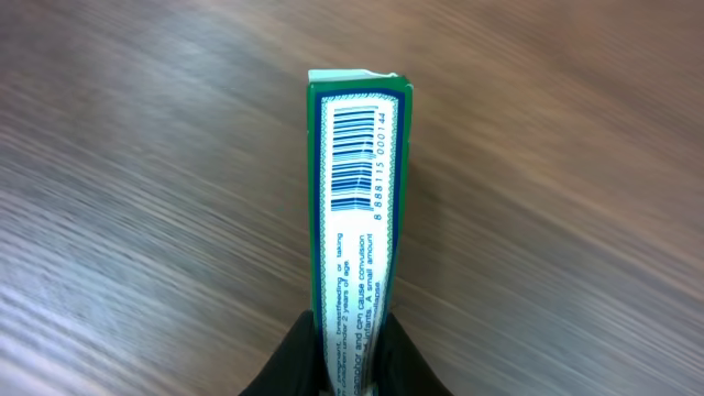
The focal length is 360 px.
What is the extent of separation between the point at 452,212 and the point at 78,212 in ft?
0.454

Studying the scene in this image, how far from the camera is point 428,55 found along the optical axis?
0.134 m

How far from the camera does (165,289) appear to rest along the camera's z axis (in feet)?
0.430

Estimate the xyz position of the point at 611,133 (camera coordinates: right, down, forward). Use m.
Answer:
(0.101, -0.024, 0.136)

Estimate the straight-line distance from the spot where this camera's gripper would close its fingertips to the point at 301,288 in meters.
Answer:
0.042

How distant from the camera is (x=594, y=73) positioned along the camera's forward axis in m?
0.136

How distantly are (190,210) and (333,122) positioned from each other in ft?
0.266

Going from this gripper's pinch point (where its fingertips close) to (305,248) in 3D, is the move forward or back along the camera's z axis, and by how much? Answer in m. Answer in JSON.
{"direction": "forward", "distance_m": 0.038}

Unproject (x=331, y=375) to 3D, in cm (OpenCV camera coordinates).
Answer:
(-0.4, 4.0, 7.9)

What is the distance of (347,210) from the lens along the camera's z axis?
0.076 metres

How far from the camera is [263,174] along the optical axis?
0.132 m

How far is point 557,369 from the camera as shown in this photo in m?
0.136

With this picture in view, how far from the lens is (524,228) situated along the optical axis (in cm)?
13.5

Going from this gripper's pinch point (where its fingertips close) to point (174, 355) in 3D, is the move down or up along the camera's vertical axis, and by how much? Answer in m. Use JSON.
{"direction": "down", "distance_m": 0.024}

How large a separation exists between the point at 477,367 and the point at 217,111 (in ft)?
0.451

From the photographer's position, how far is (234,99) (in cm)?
13.2

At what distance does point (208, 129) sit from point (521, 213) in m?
0.122

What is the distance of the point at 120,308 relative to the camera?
131 millimetres

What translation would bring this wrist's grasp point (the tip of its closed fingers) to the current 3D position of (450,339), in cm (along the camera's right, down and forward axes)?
(3.9, 1.9, 4.0)

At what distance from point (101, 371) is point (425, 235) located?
13.0cm

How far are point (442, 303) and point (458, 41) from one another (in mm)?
99

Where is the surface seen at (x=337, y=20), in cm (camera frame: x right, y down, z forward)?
(-0.4, -6.6, 13.3)
